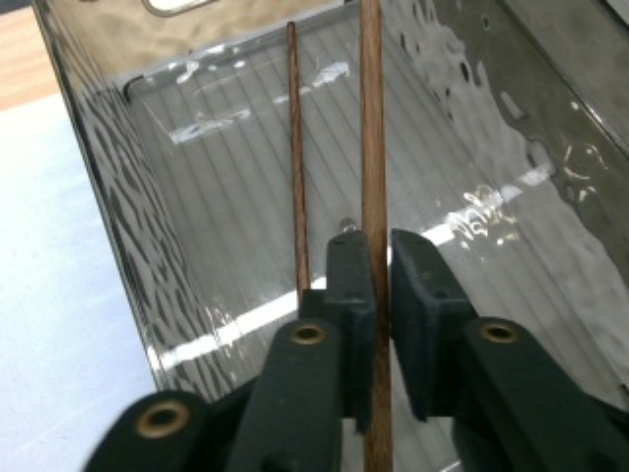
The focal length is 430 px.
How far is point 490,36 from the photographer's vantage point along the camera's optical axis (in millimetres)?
161

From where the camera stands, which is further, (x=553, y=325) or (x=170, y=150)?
(x=170, y=150)

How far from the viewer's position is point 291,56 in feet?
0.753

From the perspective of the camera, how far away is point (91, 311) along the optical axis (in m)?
0.194

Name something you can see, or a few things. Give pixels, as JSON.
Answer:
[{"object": "wooden chopstick", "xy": [372, 118]}]

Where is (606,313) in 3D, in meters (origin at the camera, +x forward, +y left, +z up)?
(0.162, -0.117, -0.031)

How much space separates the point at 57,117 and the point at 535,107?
23.0cm

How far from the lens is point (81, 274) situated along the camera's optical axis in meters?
0.200

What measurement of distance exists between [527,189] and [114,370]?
0.192 meters

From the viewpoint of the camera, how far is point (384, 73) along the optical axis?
0.752ft

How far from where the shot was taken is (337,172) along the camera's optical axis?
211 mm

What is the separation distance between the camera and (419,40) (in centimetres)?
21.1

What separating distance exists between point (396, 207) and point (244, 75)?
0.362 ft

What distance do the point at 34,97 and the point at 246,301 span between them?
0.543 feet

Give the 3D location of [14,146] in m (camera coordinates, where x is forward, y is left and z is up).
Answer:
(0.226, 0.152, 0.046)

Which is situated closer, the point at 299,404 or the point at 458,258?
the point at 299,404

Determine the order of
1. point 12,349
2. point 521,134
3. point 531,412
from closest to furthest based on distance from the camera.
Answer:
1. point 531,412
2. point 521,134
3. point 12,349

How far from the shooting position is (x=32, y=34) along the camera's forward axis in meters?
0.256
